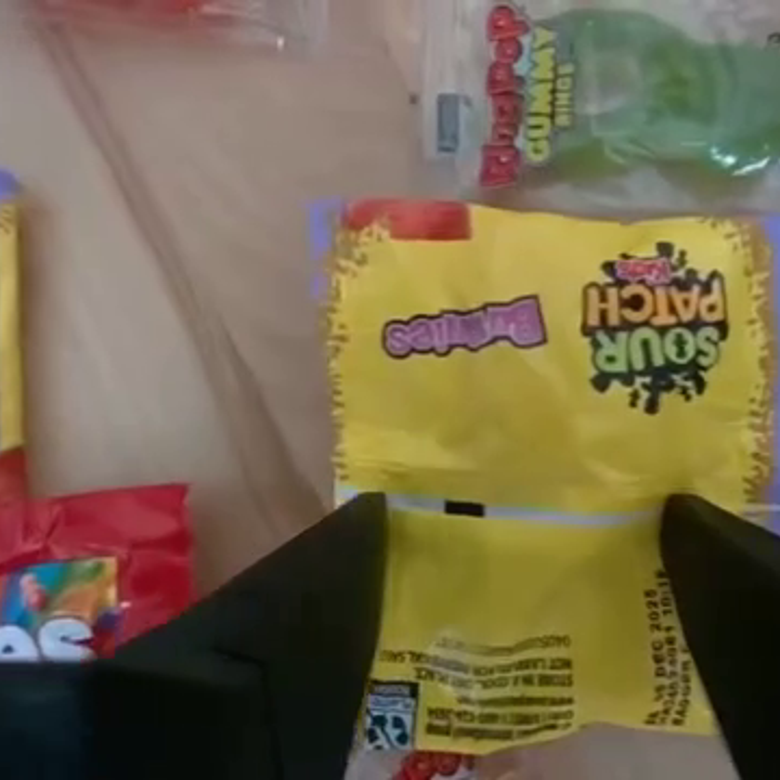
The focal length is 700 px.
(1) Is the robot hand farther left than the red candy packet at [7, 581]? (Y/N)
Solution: N
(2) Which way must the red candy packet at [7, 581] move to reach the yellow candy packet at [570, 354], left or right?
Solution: right
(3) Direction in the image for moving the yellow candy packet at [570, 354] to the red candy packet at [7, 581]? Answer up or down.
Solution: down
